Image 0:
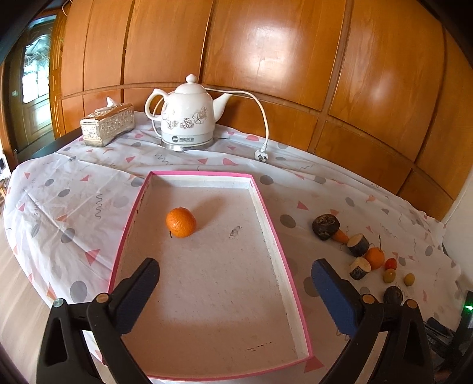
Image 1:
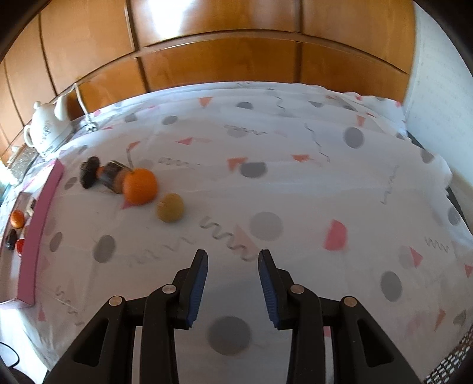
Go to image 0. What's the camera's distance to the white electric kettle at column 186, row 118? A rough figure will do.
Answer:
0.38 m
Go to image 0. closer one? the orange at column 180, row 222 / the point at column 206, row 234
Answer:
the orange at column 180, row 222
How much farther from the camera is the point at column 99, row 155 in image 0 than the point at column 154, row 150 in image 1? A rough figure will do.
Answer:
0.13 m
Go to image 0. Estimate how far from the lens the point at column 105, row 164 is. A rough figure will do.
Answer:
0.34 m
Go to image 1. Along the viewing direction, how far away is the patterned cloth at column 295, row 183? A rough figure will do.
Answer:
0.19 m
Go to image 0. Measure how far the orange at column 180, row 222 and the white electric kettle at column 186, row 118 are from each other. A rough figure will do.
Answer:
0.29 m
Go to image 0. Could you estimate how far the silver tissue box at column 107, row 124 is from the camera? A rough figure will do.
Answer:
0.40 m
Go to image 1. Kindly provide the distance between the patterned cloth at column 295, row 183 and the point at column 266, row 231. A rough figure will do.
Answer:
0.07 m
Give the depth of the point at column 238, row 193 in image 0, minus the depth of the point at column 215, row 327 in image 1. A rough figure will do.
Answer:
0.21 m
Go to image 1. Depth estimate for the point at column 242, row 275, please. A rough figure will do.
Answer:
0.13 m
